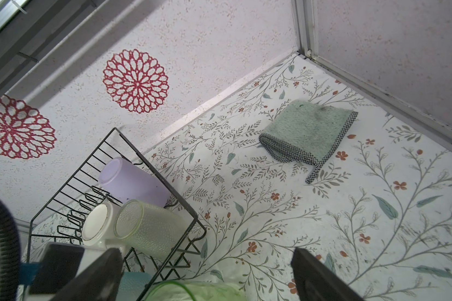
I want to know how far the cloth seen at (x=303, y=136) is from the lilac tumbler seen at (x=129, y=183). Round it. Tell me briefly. Straight line: 34 centimeters.
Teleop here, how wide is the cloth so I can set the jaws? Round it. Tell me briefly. Somewhere near 13 centimeters.
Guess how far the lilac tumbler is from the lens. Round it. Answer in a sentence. I'd say 35 centimeters.
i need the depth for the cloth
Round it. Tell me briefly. Estimated at 34 centimeters.
